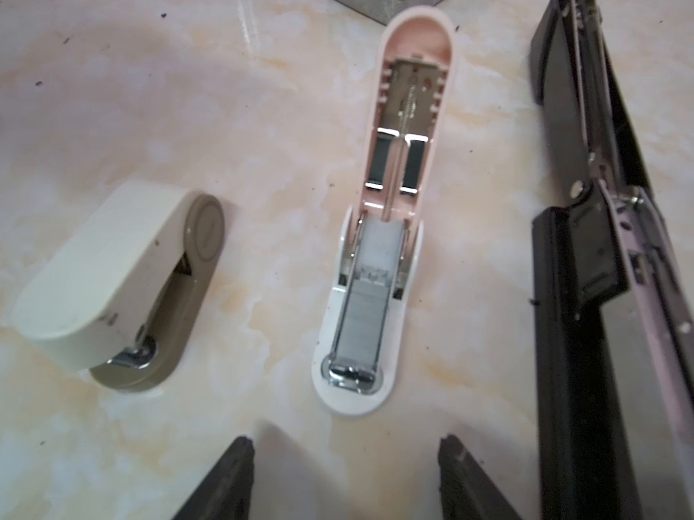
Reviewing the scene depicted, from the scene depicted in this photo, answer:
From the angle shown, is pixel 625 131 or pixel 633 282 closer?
pixel 633 282

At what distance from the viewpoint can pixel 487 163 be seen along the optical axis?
16.1cm

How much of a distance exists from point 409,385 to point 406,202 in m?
0.057

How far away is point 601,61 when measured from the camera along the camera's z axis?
156 mm

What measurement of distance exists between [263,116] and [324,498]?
0.160 metres

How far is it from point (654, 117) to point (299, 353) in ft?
0.729

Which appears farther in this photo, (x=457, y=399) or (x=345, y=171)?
(x=345, y=171)

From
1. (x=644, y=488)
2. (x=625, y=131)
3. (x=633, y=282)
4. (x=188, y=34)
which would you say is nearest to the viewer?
(x=644, y=488)

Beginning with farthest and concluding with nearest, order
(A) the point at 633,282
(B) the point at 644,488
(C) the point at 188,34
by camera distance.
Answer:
(C) the point at 188,34 > (A) the point at 633,282 > (B) the point at 644,488

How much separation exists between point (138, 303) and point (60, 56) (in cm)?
19.3

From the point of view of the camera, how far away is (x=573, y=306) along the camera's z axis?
11.1 cm

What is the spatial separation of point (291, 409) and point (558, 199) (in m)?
0.142

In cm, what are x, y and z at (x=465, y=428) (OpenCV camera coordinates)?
(3.8, 5.0, 10.3)

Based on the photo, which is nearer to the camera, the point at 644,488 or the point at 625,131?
the point at 644,488

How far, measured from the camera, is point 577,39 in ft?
0.538

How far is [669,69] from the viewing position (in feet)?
0.670

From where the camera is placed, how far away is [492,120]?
17.6 centimetres

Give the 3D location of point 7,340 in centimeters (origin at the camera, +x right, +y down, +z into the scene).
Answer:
(-11.9, 2.7, 11.3)

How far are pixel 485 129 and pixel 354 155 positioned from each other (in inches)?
2.82

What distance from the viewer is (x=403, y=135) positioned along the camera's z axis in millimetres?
102

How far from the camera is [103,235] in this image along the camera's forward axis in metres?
0.092

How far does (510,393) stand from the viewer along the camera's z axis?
0.109 meters

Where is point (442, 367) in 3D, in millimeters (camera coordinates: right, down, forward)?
(33, 35, 112)
